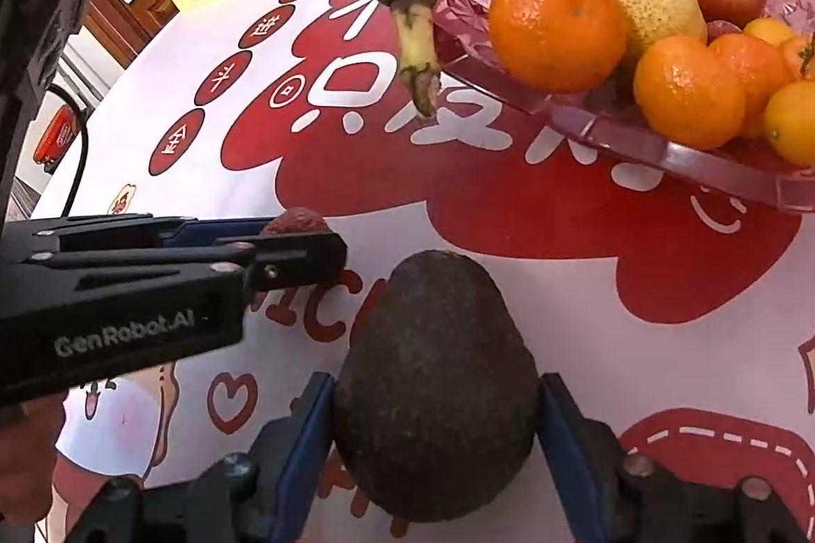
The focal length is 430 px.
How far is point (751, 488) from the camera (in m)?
0.062
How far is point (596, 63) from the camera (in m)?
0.111
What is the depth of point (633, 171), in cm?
15.9
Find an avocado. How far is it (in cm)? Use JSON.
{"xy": [434, 390], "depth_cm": 9.6}
